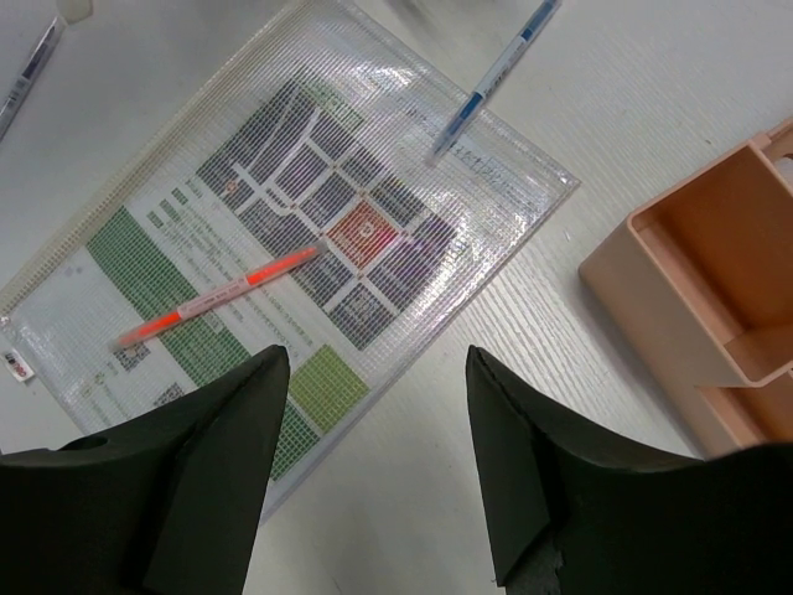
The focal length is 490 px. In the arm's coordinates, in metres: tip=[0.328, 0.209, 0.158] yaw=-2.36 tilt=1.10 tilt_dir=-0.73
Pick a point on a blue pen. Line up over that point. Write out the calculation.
Blue pen: at (459, 120)
Spot straight below the gripper: (413, 382)
Offset right in the image ≈ 0.030 m
Offset up in the image ≈ 0.163 m
Image right, in the arm's axes = (cos(yaw), sin(yaw)) = (cos(-2.36), sin(-2.36)) = (-0.710, -0.704)
Image up, in the arm's axes = (-sin(yaw), cos(yaw)) = (0.704, -0.710)
Move = offset right × image right + offset up × image up = 0.030 × (-0.710, -0.704) + 0.163 × (0.704, -0.710) = (0.093, -0.137) m
Goal = tip + move = (0.328, 0.209) + (0.093, -0.137) = (0.421, 0.072) m
Length of the move = √(0.093² + (-0.137)²) = 0.166 m
Already lined up (within 0.02 m)? 0.166 ≥ 0.02, so no
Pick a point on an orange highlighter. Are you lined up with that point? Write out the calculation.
Orange highlighter: at (279, 267)
Spot straight below the gripper: (413, 382)
Offset right in the image ≈ -0.084 m
Offset up in the image ≈ 0.070 m
Image right, in the arm's axes = (cos(yaw), sin(yaw)) = (cos(-2.36), sin(-2.36)) = (-0.710, -0.704)
Image up, in the arm's axes = (-sin(yaw), cos(yaw)) = (0.704, -0.710)
Move = offset right × image right + offset up × image up = -0.084 × (-0.710, -0.704) + 0.070 × (0.704, -0.710) = (0.109, 0.009) m
Goal = tip + move = (0.328, 0.209) + (0.109, 0.009) = (0.437, 0.218) m
Length of the move = √(0.109² + 0.009²) = 0.109 m
Lined up (within 0.02 m)? 0.109 ≥ 0.02, so no
